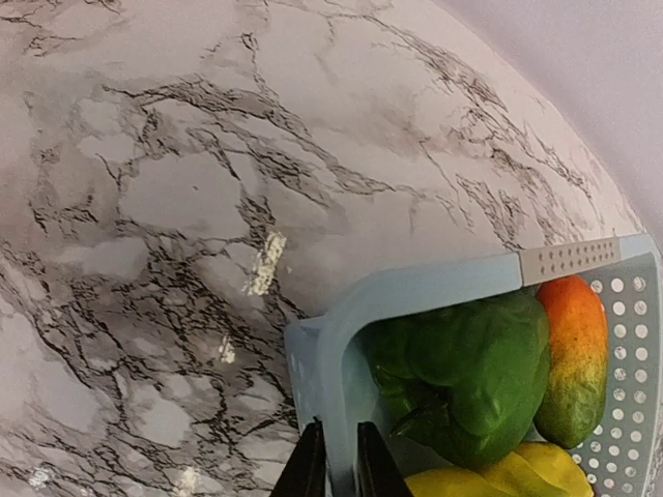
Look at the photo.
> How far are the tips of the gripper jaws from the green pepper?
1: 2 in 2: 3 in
1
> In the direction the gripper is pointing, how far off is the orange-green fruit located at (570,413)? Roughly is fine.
1 in.
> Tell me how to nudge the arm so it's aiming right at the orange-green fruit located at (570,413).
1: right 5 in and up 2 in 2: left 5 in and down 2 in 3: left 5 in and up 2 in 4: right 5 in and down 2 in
4
